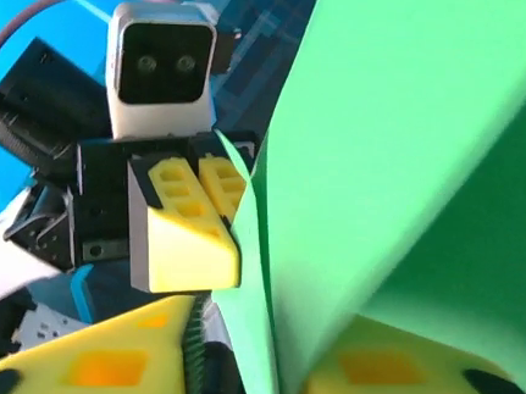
tool tip to the paper at pixel (450, 88) ... 6.0 cm
